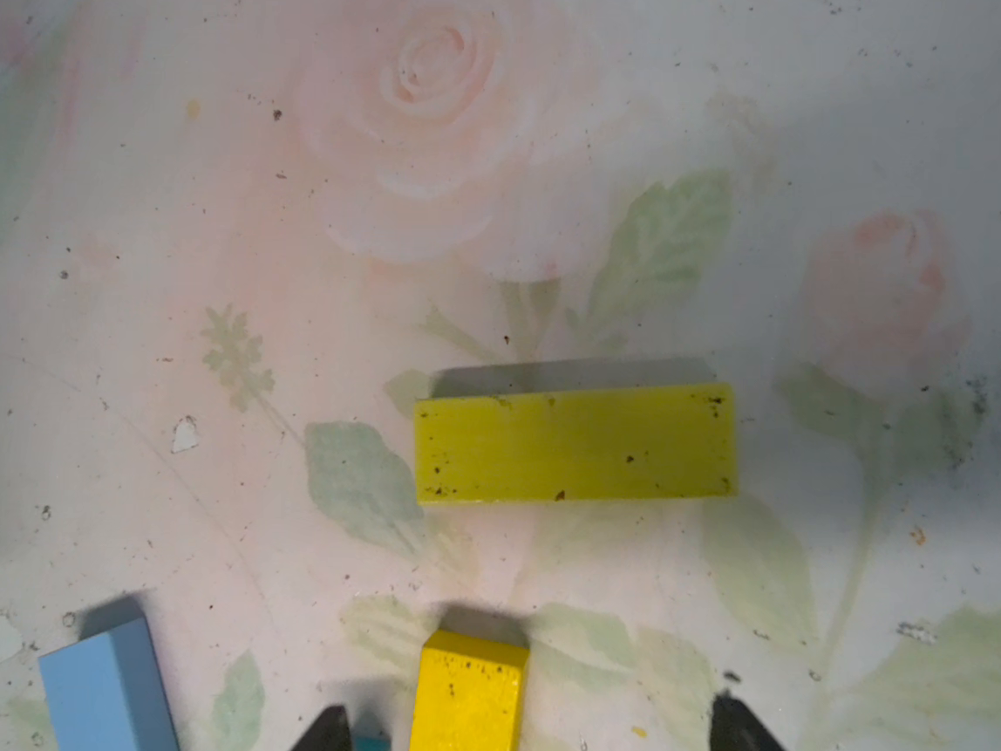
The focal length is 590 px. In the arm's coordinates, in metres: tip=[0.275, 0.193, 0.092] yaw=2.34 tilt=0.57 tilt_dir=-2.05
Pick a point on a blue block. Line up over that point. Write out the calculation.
Blue block: at (117, 740)
Where the gripper would land: (570, 589)
Offset right in the picture ≈ -0.141 m
Offset up in the picture ≈ -0.046 m
Picture right, in the arm's axes = (cos(yaw), sin(yaw)) = (cos(2.34), sin(2.34)) = (-0.696, 0.718)
Picture up, in the arm's axes = (-sin(yaw), cos(yaw)) = (-0.718, -0.696)
Move = offset right · picture right + offset up · picture up = -0.141 · (-0.696, 0.718) + (-0.046) · (-0.718, -0.696) = (0.131, -0.069) m
New position = tip + move = (0.275, 0.193) + (0.131, -0.069) = (0.406, 0.124) m
Length of the move = √(0.131² + (-0.069)²) = 0.148 m
Lined up already (within 0.02 m)? 0.148 ≥ 0.02, so no
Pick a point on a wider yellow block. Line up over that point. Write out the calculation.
Wider yellow block: at (645, 442)
Where the gripper would land: (570, 589)
Offset right in the picture ≈ 0.022 m
Offset up in the picture ≈ 0.041 m
Picture right, in the arm's axes = (cos(yaw), sin(yaw)) = (cos(2.34), sin(2.34)) = (-0.696, 0.718)
Picture up, in the arm's axes = (-sin(yaw), cos(yaw)) = (-0.718, -0.696)
Move = offset right · picture right + offset up · picture up = 0.022 · (-0.696, 0.718) + 0.041 · (-0.718, -0.696) = (-0.045, -0.013) m
New position = tip + move = (0.275, 0.193) + (-0.045, -0.013) = (0.230, 0.180) m
Length of the move = √((-0.045)² + (-0.013)²) = 0.047 m
Lined up already (within 0.02 m)? 0.047 ≥ 0.02, so no
